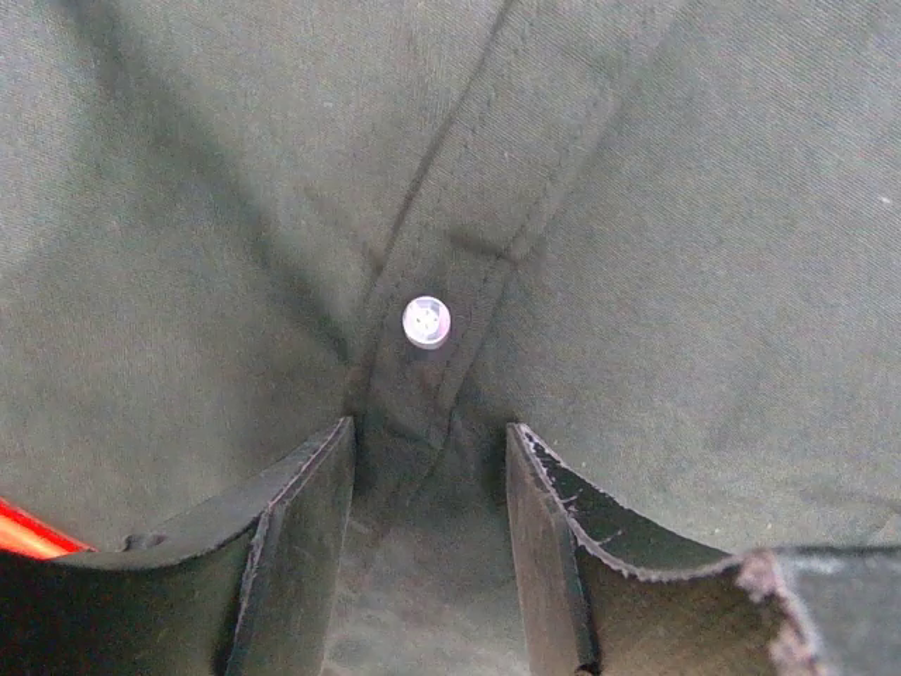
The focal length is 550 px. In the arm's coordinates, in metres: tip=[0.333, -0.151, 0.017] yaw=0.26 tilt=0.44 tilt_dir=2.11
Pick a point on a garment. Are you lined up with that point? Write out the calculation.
Garment: pixel (642, 196)
Going straight down, the gripper lands at: (429, 433)
Gap right in the image ≈ 0.048 m
Gap up in the image ≈ 0.064 m
Image right, in the arm's axes = (cos(yaw), sin(yaw)) = (cos(0.26), sin(0.26)) = (0.966, 0.257)
Image up, in the arm's axes = (-sin(yaw), cos(yaw)) = (-0.257, 0.966)
Move = gap right * image right + gap up * image up = 0.048 * (0.966, 0.257) + 0.064 * (-0.257, 0.966) = (0.030, 0.074) m
New position = tip + move = (0.333, -0.151) + (0.030, 0.074) = (0.363, -0.077) m
Distance to move = sqrt(0.030^2 + 0.074^2) = 0.080 m
Lined up (within 0.02 m)? 0.080 >= 0.02, so no
